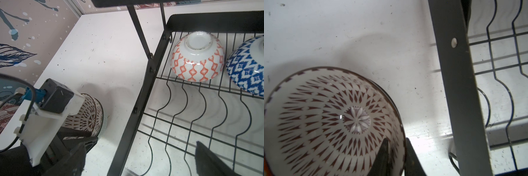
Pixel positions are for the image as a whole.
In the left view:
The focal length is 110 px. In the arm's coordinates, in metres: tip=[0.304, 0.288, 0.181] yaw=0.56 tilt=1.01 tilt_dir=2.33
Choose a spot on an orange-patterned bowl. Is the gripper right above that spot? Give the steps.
Orange-patterned bowl: at (197, 56)
Spot straight below the gripper: (164, 151)
Gap right in the picture ~ 0.085 m
Gap up in the picture ~ 0.149 m
Picture right, in the arm's axes = (cos(yaw), sin(yaw)) = (cos(0.56), sin(0.56)) = (0.847, 0.531)
Picture up, in the arm's axes = (-sin(yaw), cos(yaw)) = (-0.531, 0.847)
Move = gap right * picture right + gap up * picture up = 0.085 * (0.847, 0.531) + 0.149 * (-0.531, 0.847) = (-0.007, 0.171) m
New position = tip + move = (0.304, 0.288) + (-0.007, 0.171) = (0.297, 0.459) m
Length of the move = sqrt((-0.007)**2 + 0.171**2) = 0.171 m
Lined up (within 0.02 m)? 0.171 >= 0.02, so no
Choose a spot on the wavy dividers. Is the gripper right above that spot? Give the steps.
Wavy dividers: at (213, 127)
Spot straight below the gripper: (164, 151)
Gap right in the picture ~ 0.094 m
Gap up in the picture ~ 0.035 m
Picture right, in the arm's axes = (cos(yaw), sin(yaw)) = (cos(0.56), sin(0.56)) = (0.847, 0.531)
Picture up, in the arm's axes = (-sin(yaw), cos(yaw)) = (-0.531, 0.847)
Move = gap right * picture right + gap up * picture up = 0.094 * (0.847, 0.531) + 0.035 * (-0.531, 0.847) = (0.061, 0.080) m
New position = tip + move = (0.304, 0.288) + (0.061, 0.080) = (0.365, 0.368) m
Length of the move = sqrt(0.061**2 + 0.080**2) = 0.101 m
Lined up (within 0.02 m)? 0.101 >= 0.02, so no
